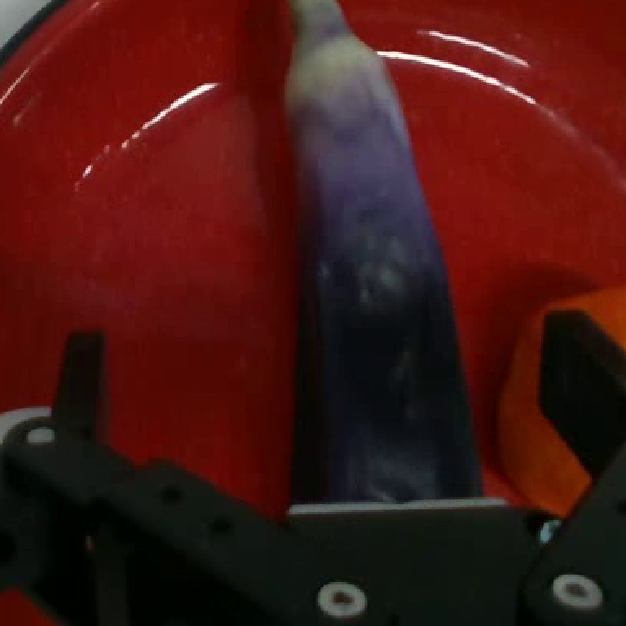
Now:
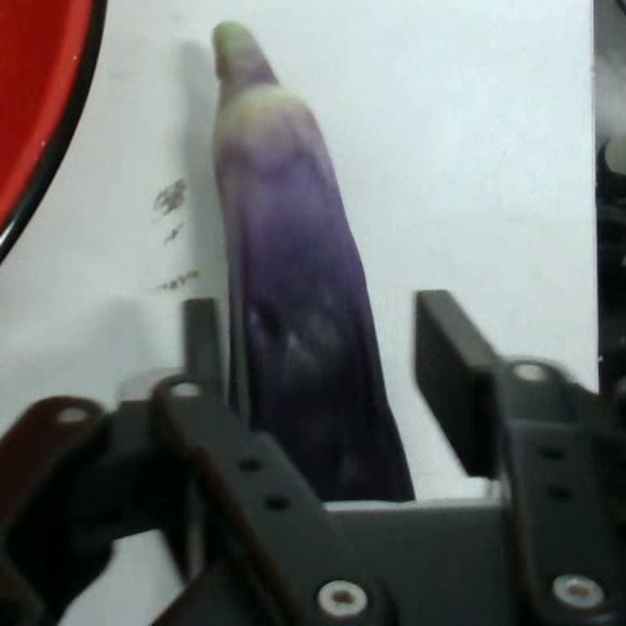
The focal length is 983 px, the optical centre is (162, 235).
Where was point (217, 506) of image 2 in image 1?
on the gripper
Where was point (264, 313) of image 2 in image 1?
moved
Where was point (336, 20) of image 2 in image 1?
out of view
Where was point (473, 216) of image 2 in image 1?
out of view
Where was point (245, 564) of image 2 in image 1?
on the gripper
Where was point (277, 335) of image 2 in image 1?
moved
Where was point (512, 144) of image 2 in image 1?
out of view
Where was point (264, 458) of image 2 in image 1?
on the gripper
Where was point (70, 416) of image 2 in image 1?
on the gripper
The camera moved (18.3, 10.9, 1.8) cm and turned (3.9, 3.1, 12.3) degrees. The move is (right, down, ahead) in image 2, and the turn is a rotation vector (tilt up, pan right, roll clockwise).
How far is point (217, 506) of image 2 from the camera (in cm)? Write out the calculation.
In image 1: it moves with the camera, so can't triangulate
Depth by eye ≈ 11.4 cm
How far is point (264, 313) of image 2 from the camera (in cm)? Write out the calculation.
In image 1: it moved, so can't triangulate
Depth by eye ≈ 19.3 cm
